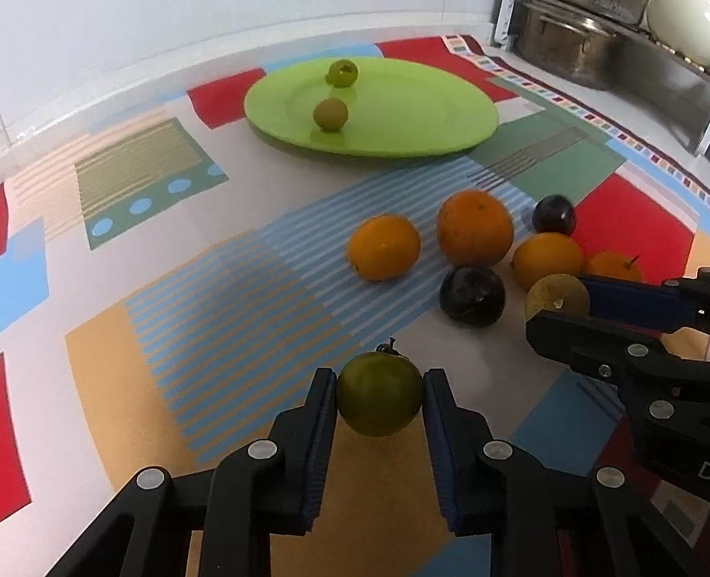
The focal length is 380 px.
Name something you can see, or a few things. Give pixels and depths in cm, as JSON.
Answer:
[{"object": "green citrus", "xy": [380, 393], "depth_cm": 10.7}]

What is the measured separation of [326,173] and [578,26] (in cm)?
48.9

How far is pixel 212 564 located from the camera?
0.045 metres

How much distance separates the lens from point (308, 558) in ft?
0.357

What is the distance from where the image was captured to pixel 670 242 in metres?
0.225

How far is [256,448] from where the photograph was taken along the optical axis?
0.255 feet

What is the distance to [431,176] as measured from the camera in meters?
0.251

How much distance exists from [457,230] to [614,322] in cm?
8.7

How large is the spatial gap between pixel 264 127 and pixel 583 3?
21.01 inches

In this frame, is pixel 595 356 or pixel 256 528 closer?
pixel 256 528

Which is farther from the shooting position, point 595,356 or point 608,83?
point 608,83

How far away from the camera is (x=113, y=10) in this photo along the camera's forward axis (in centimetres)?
22.1

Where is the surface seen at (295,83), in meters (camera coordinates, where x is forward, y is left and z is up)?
(0.324, 0.060, 0.197)

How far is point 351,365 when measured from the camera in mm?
116

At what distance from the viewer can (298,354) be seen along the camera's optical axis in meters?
0.163

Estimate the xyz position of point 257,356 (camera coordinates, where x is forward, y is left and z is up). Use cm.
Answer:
(16.1, 4.3, -3.0)

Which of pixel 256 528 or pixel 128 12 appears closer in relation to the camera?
pixel 256 528

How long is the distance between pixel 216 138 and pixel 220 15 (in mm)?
158
